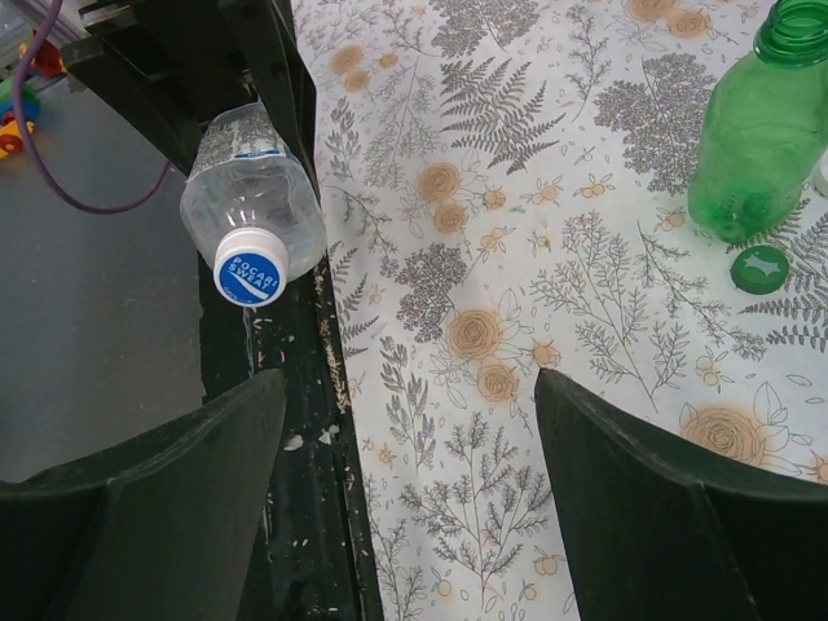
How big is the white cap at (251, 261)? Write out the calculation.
Physical span ≈ 3.3 cm
Edges: (245, 305), (256, 228)
Span in pixels = √((256 − 245)² + (305 − 228)²) = 78 px
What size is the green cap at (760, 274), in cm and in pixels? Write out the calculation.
Physical span ≈ 3.0 cm
Edges: (760, 246), (760, 294)
Span in pixels = 294 − 246 = 48 px
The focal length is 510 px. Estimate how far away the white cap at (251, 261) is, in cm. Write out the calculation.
Depth = focal length × physical span / span in pixels = 510 × 3.3 / 78 = 21.6 cm
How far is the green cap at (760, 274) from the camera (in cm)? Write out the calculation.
Depth = focal length × physical span / span in pixels = 510 × 3.0 / 48 = 31.9 cm
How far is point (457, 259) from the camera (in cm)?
41.0
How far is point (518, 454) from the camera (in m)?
0.339
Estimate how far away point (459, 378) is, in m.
0.373
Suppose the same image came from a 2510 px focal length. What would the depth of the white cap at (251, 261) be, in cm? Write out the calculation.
Depth = focal length × physical span / span in pixels = 2510 × 3.3 / 78 = 106.2 cm
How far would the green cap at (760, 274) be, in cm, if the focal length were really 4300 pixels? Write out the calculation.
Depth = focal length × physical span / span in pixels = 4300 × 3.0 / 48 = 268.8 cm
